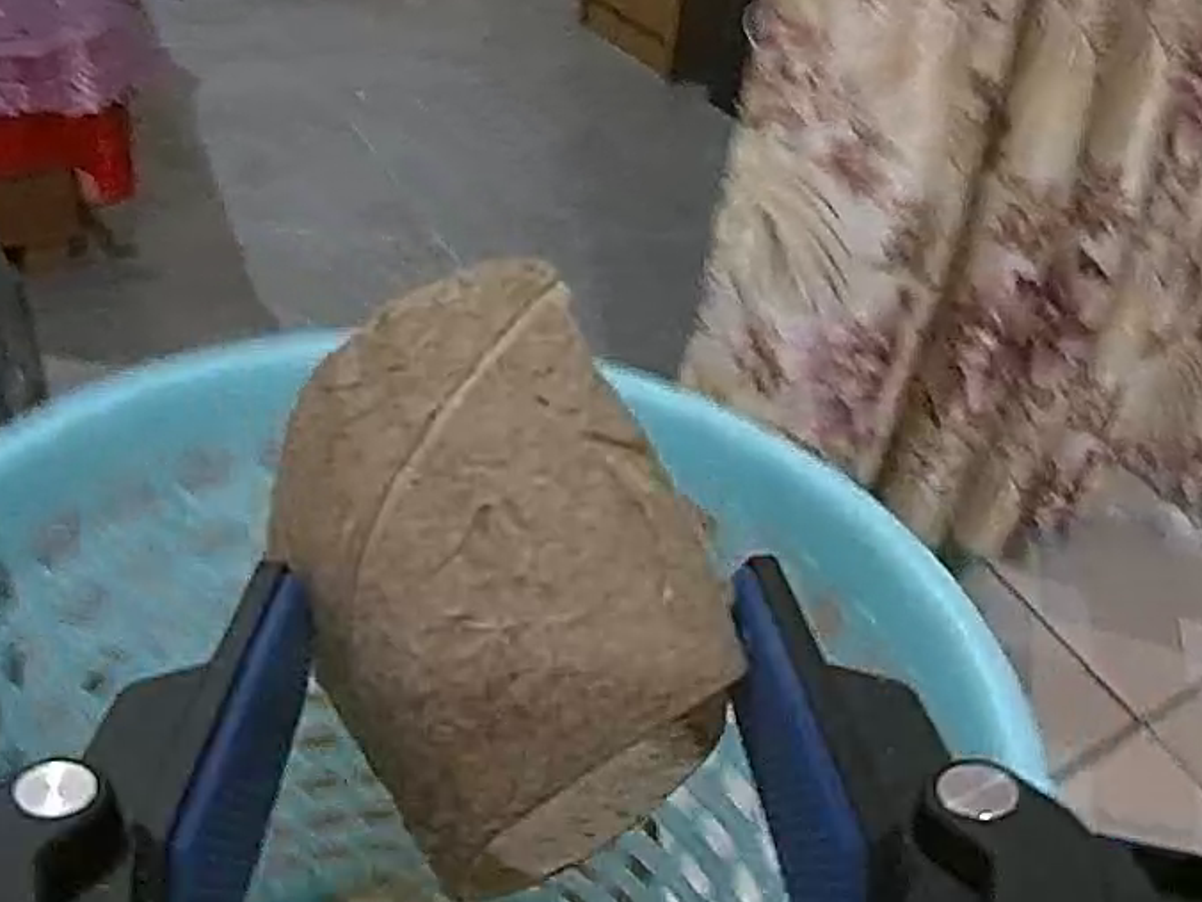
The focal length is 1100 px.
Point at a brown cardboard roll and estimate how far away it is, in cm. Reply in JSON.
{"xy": [530, 666], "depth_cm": 10.3}
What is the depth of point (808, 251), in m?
0.678
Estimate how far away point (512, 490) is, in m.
0.108
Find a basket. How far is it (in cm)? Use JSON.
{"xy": [86, 554], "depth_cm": 26.1}
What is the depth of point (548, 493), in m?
0.108
